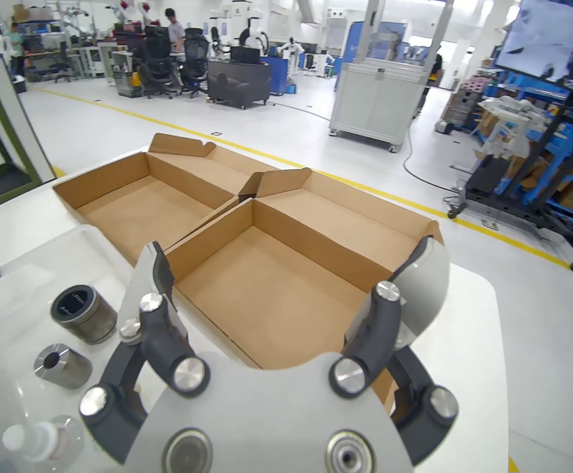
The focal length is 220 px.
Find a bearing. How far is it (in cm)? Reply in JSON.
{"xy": [82, 314], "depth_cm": 23.4}
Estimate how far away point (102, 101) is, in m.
3.114
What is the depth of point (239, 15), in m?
2.841
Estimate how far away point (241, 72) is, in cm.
287.9
